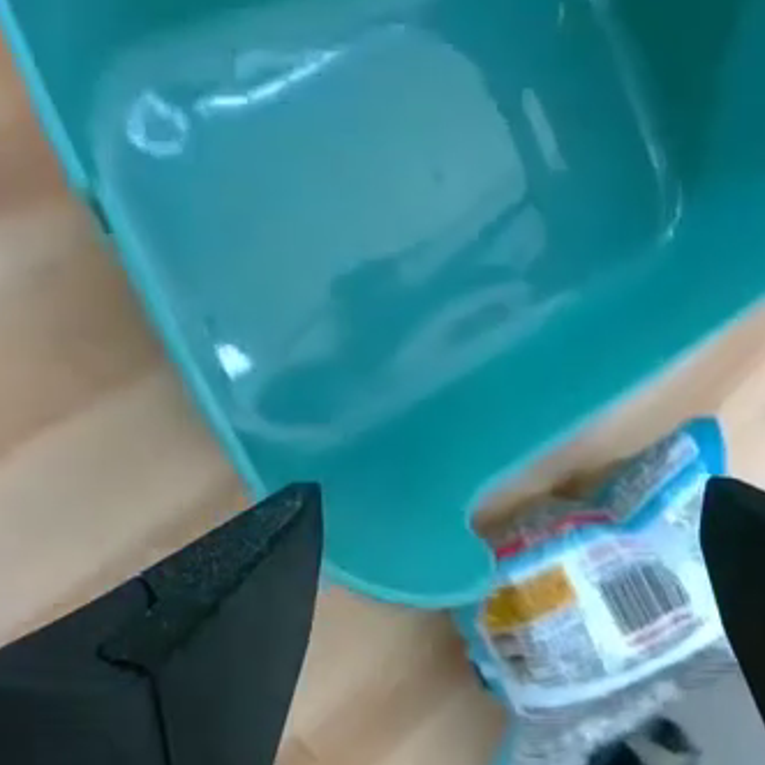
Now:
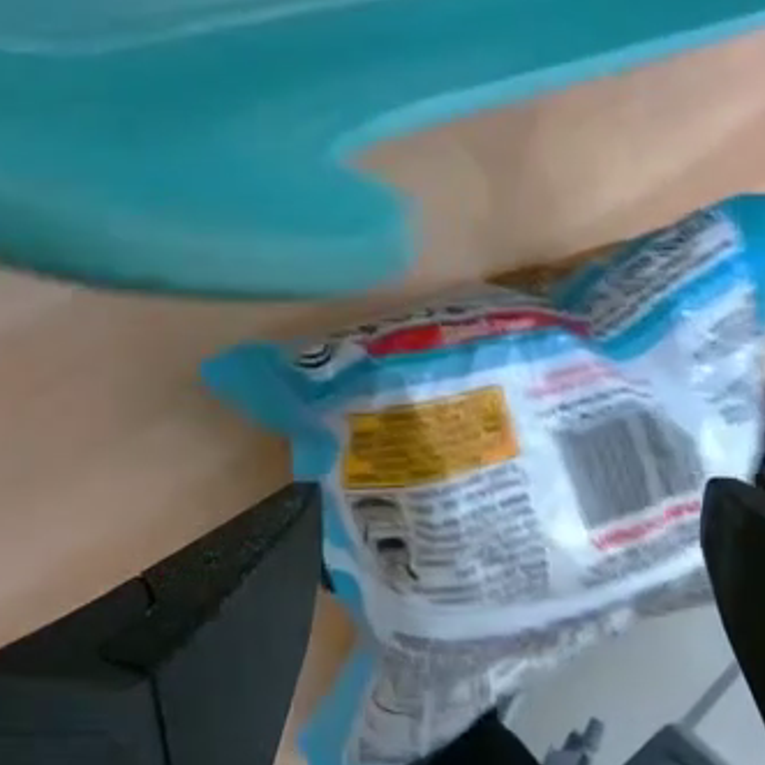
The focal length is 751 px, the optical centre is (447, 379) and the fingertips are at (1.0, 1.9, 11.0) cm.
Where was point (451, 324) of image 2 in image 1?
[529, 534]
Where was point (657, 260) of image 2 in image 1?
[646, 469]
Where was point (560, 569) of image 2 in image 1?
[609, 661]
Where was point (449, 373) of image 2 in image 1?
[530, 562]
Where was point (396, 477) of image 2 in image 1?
[510, 621]
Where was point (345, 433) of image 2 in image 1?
[482, 602]
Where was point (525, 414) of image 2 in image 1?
[577, 577]
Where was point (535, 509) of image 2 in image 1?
[589, 630]
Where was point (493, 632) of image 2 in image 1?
[576, 700]
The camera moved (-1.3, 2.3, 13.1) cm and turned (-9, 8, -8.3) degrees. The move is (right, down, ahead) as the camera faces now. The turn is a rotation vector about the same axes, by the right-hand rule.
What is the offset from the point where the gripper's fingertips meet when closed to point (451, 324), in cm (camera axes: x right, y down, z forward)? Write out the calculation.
In image 1: (529, 534)
Lens distortion: small
Without the rotation = (529, 534) rotated by (9, -8, 8.3) degrees = (409, 416)
Parallax in y = 416 - 324 = 92 px
Pixels from centre = 416 - 379 = 37 px
Depth = (focal length * move down - pixels from centre * move ahead) / parallax = (751 * 2.3 - 37 * 13.1) / 92 = (1727.3 - 484.7) / 92 = 1242.6 / 92 = 13.5 cm
Right of the camera = (x - centre x) * depth / focal length = (451 - 447) * 13.5 / 751 = 0.1 cm
Down from the camera = (y - centre y) * depth / focal length = (324 - 379) * 13.5 / 751 = -1.0 cm
Offset = (right, down, depth) - fingertips = (0.1, -1.0, 13.5) - (1.0, 1.9, 11.0) = (-0.9, -2.9, 2.5) cm
Would the fingertips close on that exact spot? no
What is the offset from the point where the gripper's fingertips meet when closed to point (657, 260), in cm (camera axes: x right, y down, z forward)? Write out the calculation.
In image 1: (646, 469)
Lens distortion: small
Without the rotation = (646, 469) rotated by (9, -8, 8.3) degrees = (530, 369)
Parallax in x = 530 - 657 = -127 px
Pixels from centre = 530 - 447 = 83 px
Depth = (focal length * move right - pixels from centre * move ahead) / parallax = (751 * (-1.3) - 83 * 13.1) / (-127) = (-976.3 - 1087.3) / (-127) = -2063.6 / (-127) = 16.2 cm
Right of the camera = (x - centre x) * depth / focal length = (657 - 447) * 16.2 / 751 = 4.5 cm
Down from the camera = (y - centre y) * depth / focal length = (260 - 379) * 16.2 / 751 = -2.6 cm
Offset = (right, down, depth) - fingertips = (4.5, -2.6, 16.2) - (1.0, 1.9, 11.0) = (3.5, -4.5, 5.2) cm
Would the fingertips close on that exact spot? no
